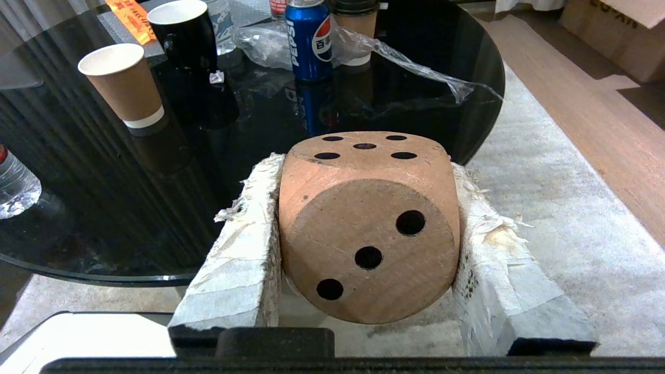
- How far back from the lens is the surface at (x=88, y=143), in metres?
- Approx. 0.471 m
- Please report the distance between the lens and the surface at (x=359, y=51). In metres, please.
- Approx. 0.540 m
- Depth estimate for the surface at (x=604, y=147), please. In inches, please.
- Approx. 40.3 in
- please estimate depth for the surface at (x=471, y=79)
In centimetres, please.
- Approx. 52.6 cm
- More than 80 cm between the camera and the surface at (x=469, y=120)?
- Nope
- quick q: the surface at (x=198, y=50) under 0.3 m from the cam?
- Nope
